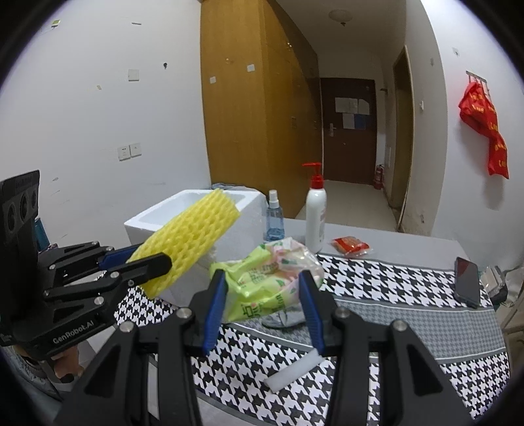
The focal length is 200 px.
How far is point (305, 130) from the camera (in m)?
2.341
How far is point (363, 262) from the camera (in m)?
0.393
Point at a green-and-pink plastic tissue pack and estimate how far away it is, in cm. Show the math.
Pixel: (267, 279)
Edge pixels: (255, 248), (278, 311)
Size in pixels = sqrt((278 - 255)^2 + (311 - 248)^2) = 67 px
Actual size: about 4.3 cm
Depth = focal length * actual size / size in pixels = 200 * 4.3 / 67 = 12.8 cm
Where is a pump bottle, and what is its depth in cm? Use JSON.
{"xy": [316, 216], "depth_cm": 40.3}
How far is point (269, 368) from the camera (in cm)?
21.7
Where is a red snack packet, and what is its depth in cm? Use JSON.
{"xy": [350, 246], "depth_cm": 42.0}
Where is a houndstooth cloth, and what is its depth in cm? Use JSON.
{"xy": [393, 295], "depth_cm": 29.8}
